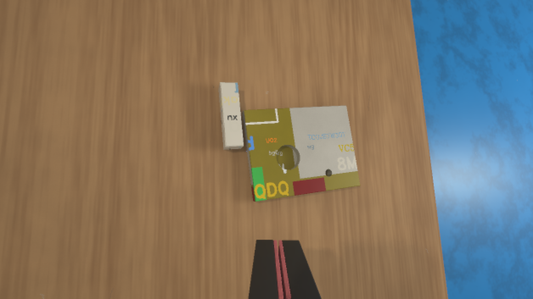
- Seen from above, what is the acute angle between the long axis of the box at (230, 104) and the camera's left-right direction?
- 84°
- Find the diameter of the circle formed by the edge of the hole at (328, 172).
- 0.7 cm
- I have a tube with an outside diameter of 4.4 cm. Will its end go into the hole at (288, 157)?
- no
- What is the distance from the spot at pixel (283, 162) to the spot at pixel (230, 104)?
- 7.1 cm
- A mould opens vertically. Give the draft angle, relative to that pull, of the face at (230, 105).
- 90°
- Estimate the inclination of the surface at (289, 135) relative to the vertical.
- 90°
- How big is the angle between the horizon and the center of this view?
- 71°
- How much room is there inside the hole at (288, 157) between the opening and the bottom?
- 0.7 cm
